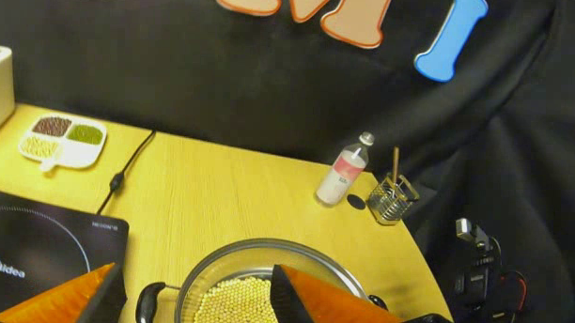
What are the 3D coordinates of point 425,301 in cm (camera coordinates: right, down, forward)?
(30.2, 31.3, 50.0)

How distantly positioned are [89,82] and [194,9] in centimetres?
25.7

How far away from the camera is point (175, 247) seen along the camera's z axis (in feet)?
1.254

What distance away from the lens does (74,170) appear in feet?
1.290

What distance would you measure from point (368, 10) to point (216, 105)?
1.220 ft

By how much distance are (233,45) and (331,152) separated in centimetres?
38.9

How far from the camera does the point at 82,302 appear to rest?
8.9 centimetres

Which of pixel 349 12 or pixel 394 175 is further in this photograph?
pixel 394 175

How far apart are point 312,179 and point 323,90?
229mm

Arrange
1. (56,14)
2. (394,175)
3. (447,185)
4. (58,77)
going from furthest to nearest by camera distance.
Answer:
(447,185), (394,175), (58,77), (56,14)

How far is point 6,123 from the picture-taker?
14.58 inches

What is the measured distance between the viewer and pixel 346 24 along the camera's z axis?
0.501 m

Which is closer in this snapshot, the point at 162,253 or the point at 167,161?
the point at 162,253

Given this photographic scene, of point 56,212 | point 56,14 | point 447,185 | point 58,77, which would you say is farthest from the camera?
point 447,185

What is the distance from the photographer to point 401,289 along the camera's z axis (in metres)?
0.508

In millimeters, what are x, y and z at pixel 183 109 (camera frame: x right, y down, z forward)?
(-203, -118, 559)

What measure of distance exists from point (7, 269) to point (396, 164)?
74.1 centimetres

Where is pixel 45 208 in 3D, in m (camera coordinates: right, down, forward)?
(-0.278, 0.072, 0.266)

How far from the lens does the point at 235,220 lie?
1.589 ft

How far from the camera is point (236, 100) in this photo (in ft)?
1.891

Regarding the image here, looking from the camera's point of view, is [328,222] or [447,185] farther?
[447,185]

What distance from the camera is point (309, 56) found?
541mm

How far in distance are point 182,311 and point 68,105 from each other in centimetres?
50.7
